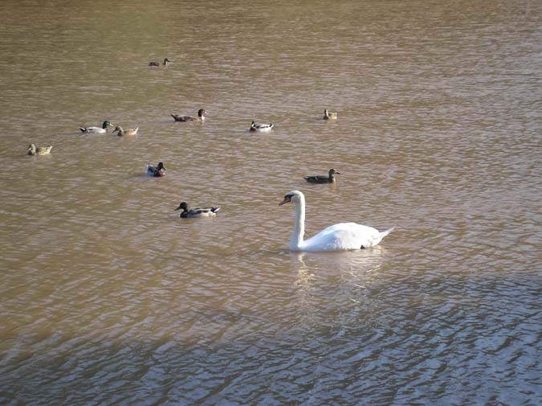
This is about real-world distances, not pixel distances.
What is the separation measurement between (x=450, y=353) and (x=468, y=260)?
2840 mm

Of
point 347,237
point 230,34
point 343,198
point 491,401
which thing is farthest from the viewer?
point 230,34

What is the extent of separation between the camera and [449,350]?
30.8 ft

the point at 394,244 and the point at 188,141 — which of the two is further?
the point at 188,141

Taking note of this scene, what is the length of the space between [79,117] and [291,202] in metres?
8.51

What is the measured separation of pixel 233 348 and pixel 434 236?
14.4ft

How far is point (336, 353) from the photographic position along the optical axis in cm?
938

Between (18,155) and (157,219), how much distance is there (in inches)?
200

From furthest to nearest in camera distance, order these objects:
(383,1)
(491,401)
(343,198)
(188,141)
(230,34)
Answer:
(383,1) > (230,34) > (188,141) > (343,198) > (491,401)

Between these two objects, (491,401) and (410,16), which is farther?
(410,16)

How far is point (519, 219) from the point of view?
530 inches

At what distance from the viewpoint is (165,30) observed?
3425 cm

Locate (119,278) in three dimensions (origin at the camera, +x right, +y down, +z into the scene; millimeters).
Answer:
(-1909, 949, 11555)

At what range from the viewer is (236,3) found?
42531 mm

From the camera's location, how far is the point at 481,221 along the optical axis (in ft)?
44.0

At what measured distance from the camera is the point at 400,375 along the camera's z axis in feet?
29.1

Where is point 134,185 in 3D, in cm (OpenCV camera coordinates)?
(-234, -30, 1575)

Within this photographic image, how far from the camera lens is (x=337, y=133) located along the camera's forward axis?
19.0 meters

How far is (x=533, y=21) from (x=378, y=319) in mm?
26734

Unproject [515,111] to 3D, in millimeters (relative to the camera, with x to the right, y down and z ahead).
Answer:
(5382, -2012, 20188)

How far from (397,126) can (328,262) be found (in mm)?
7734

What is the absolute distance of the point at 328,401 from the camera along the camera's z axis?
8.44 meters

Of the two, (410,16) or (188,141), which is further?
(410,16)
